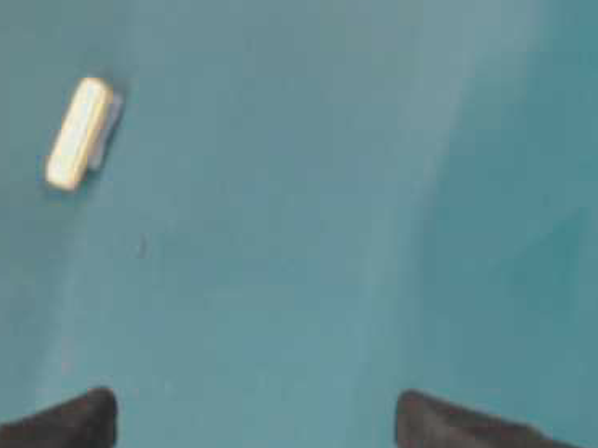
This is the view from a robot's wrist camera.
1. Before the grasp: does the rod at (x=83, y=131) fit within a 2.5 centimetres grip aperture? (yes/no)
Yes.
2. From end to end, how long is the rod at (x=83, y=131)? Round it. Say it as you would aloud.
Three centimetres.
